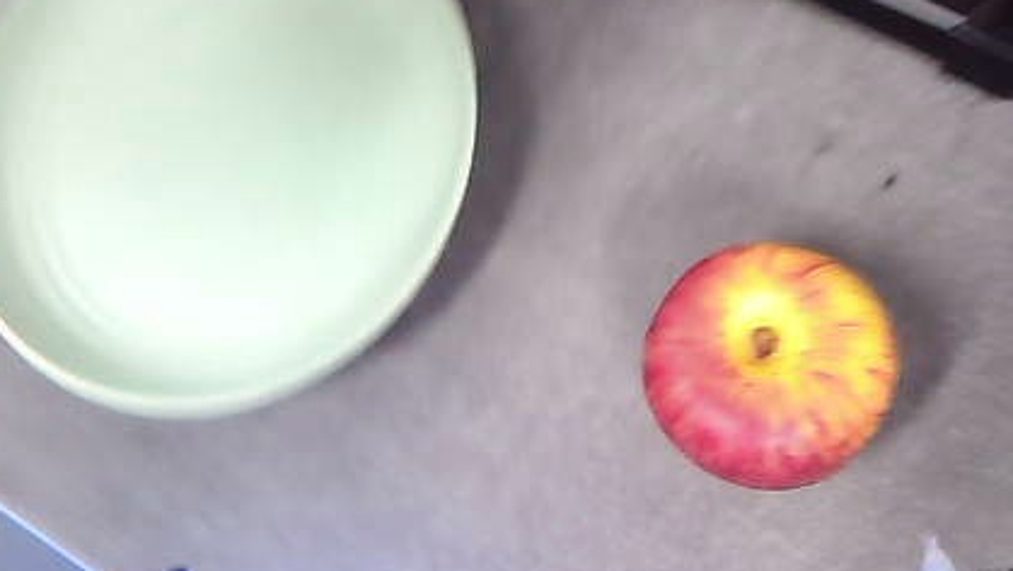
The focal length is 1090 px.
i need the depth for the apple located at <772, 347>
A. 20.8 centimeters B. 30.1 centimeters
B
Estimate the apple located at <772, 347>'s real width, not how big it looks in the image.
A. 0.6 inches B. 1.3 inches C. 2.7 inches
C
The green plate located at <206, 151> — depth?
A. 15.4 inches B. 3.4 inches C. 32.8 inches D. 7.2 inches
A
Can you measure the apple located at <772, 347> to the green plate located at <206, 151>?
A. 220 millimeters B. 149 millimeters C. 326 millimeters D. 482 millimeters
A
